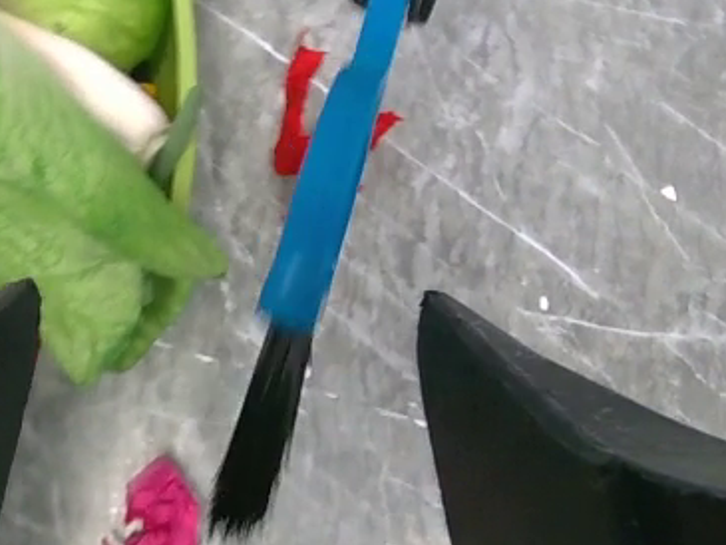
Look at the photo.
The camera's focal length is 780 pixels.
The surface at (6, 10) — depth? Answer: 37.0cm
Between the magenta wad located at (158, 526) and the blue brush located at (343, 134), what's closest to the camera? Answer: The blue brush
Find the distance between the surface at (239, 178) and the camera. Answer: 45.1cm
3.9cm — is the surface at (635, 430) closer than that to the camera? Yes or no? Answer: No
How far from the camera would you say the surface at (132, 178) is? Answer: 30.4cm
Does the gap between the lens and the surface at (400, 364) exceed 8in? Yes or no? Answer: Yes
